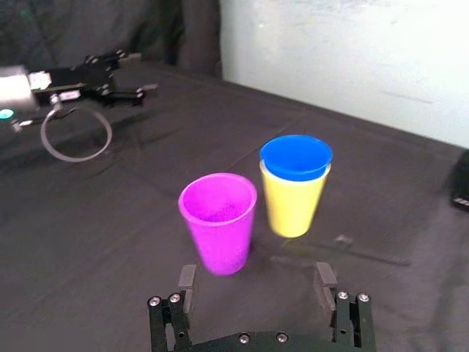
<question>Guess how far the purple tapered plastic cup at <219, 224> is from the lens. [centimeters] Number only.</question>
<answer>21.9</answer>
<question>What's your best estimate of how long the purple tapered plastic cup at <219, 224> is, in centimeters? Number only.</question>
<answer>9.1</answer>
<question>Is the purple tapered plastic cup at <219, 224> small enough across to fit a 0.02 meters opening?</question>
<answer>No.</answer>
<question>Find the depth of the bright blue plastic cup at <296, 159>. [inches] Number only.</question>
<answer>11.9</answer>
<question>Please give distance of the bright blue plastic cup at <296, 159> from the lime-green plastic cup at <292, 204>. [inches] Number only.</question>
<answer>2.2</answer>
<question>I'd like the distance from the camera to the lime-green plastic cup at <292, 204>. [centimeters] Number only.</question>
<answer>27.0</answer>
